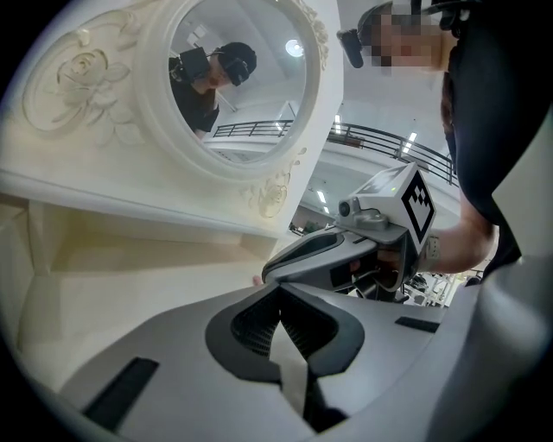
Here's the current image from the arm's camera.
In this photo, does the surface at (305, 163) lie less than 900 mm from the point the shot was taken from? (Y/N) Y
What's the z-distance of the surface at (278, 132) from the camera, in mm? 3585 mm
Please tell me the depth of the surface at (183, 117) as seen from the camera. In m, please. 0.142 m
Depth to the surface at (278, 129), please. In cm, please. 361.2 cm
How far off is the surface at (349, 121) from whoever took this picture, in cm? 277.2 cm
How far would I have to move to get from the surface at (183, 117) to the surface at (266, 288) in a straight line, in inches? 10.0 in
